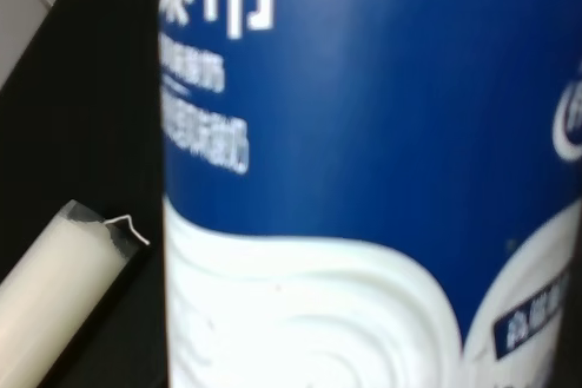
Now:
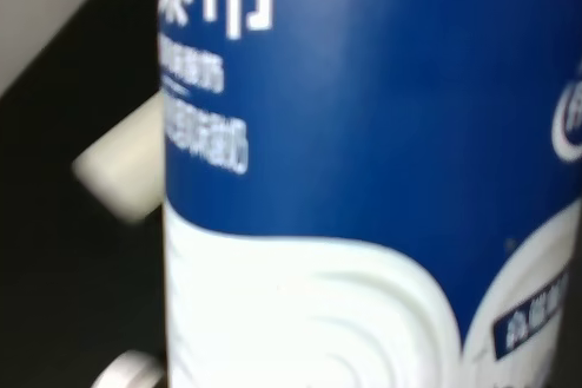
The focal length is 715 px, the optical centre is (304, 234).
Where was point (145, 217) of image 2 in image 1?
out of view
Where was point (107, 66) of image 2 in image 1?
out of view
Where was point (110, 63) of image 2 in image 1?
out of view
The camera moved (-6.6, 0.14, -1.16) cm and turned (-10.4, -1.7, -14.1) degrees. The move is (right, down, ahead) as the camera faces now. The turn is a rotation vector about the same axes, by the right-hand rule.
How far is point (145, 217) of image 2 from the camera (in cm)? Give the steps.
Same point in image 1: out of view, so can't triangulate
Estimated depth ≈ 42.8 cm
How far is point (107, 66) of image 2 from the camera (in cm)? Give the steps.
Same point in image 1: out of view, so can't triangulate
Estimated depth ≈ 46.7 cm
